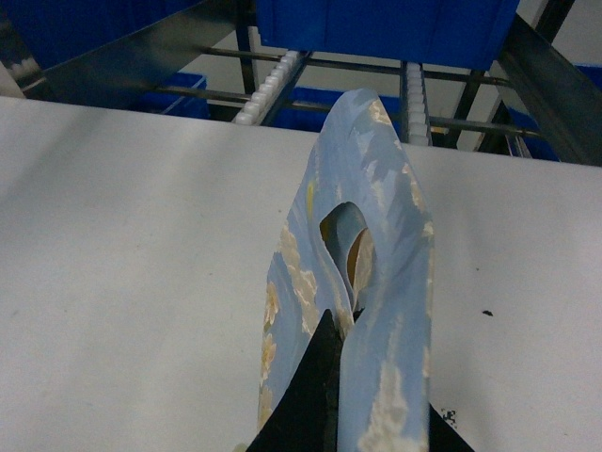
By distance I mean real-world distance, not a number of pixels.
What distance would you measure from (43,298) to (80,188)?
0.103 metres

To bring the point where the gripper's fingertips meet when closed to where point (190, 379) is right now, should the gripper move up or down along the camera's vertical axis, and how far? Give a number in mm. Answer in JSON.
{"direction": "down", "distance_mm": 64}

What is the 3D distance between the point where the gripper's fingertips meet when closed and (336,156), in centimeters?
4.4

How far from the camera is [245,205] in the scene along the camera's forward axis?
30.4 centimetres

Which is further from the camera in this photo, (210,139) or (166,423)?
(210,139)

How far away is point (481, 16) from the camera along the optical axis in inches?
24.47

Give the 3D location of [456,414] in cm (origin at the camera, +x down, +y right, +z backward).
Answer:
(10.0, 8.1, -20.7)

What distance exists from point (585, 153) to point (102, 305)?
52.2 centimetres

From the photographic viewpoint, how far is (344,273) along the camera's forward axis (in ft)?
0.329

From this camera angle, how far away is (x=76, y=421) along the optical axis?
211 mm

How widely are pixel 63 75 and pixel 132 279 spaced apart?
0.338 m

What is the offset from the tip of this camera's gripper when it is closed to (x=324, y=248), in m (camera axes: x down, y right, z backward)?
(-0.019, -0.005, -0.007)

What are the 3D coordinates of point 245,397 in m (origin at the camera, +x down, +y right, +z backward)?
(0.094, -0.036, -0.216)

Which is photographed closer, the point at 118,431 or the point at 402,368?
the point at 402,368

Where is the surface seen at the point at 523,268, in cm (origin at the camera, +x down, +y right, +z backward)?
(2.5, 15.0, -26.4)

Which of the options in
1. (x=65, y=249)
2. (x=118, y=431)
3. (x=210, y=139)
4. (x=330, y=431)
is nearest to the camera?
(x=330, y=431)

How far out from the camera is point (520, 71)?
0.666m

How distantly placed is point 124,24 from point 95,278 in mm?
600

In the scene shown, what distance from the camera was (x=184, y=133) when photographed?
35.8cm

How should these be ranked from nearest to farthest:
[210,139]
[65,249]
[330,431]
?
1. [330,431]
2. [65,249]
3. [210,139]

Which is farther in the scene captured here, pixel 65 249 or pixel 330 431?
pixel 65 249

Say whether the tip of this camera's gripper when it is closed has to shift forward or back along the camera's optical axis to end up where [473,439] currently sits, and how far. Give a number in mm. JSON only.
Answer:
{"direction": "forward", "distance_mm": 99}

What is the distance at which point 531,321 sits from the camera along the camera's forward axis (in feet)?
0.789

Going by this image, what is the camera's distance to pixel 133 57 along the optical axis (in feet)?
1.918

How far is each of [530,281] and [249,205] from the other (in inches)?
8.34

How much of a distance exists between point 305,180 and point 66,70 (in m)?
0.469

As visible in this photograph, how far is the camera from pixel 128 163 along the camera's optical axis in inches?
13.21
